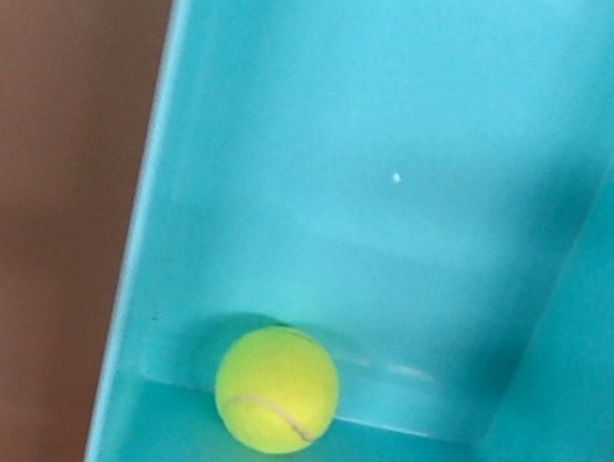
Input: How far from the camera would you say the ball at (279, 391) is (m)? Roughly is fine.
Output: The camera is 0.34 meters from the ball at (279, 391).
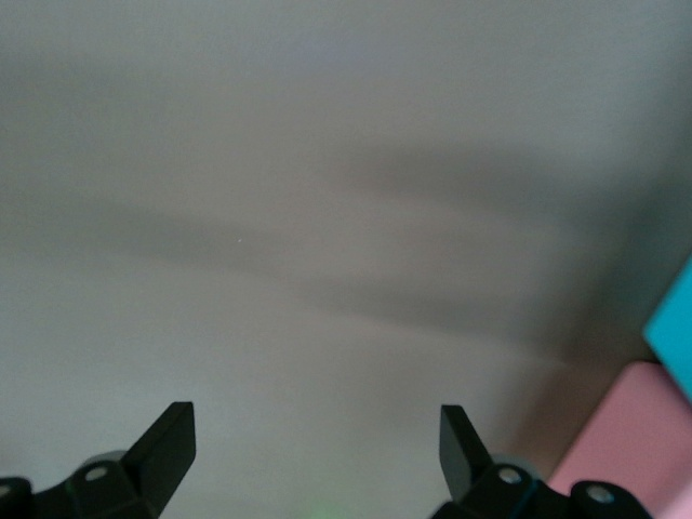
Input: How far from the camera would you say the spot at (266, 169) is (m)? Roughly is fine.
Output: The camera is 0.28 meters from the spot at (266, 169).
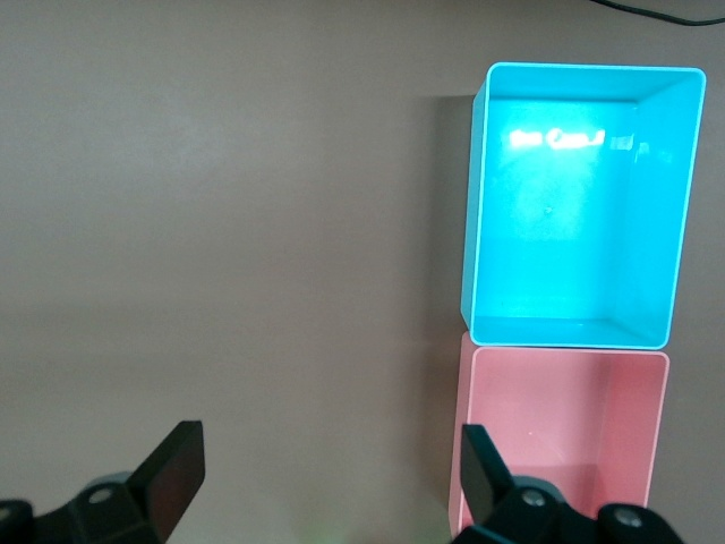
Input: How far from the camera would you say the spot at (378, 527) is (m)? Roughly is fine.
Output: The camera is 0.67 meters from the spot at (378, 527).
